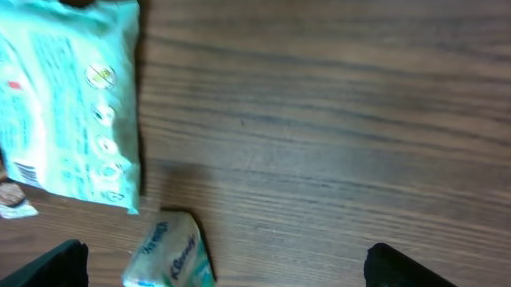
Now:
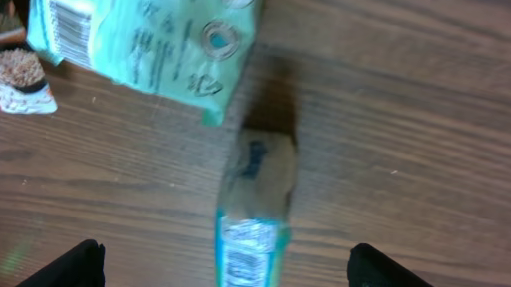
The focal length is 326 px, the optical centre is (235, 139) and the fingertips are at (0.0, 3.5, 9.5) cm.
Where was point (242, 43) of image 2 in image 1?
[125, 170]
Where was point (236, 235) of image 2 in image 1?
out of view
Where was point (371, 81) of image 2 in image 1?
[228, 174]
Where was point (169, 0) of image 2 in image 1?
[73, 156]
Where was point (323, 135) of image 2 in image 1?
[214, 210]
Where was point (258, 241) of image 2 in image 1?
out of view
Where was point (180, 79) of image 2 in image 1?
[95, 194]
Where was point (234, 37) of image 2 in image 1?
[119, 168]
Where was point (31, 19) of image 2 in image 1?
[7, 168]
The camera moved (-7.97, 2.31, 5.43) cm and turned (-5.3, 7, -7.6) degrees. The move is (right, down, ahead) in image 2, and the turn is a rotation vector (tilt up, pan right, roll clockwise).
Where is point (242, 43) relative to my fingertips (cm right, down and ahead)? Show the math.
In image 1: (125, 170)
Lens distortion: small
Corrected for the turn = (125, 170) rotated by (5.3, -7, 7.6) degrees = (78, 122)
Shift in x = 78 - 242 = -164 px
Pixels from centre = 78 - 235 = -157 px
Depth = (focal length · move right - pixels from centre · move ahead) / shift = (326 · (-7.97) - (-157) · 5.43) / (-164) = (-2598.22 - (-852.51)) / (-164) = -1745.71 / (-164) = 10.6 cm
Right of the camera = (x - centre x) · depth / focal length = (242 - 235) · 10.6 / 326 = 0.2 cm
Down from the camera = (y - centre y) · depth / focal length = (43 - 139) · 10.6 / 326 = -3.1 cm
From the fingertips = (right, down, depth) - fingertips = (0.2, -3.1, 10.6) - (0.0, 3.5, 9.5) = (0.2, -6.6, 1.1) cm
Between the fingers? no
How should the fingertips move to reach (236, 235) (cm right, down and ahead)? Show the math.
In image 1: out of view, so can't triangulate
Estimated depth ≈ 10.7 cm
Right of the camera = (x - centre x) · depth / focal length = (236 - 235) · 10.7 / 326 = 0.0 cm
Down from the camera = (y - centre y) · depth / focal length = (235 - 139) · 10.7 / 326 = 3.2 cm
From the fingertips = (right, down, depth) - fingertips = (0.0, 3.2, 10.7) - (0.0, 3.5, 9.5) = (0.0, -0.3, 1.2) cm
Between the fingers? maybe
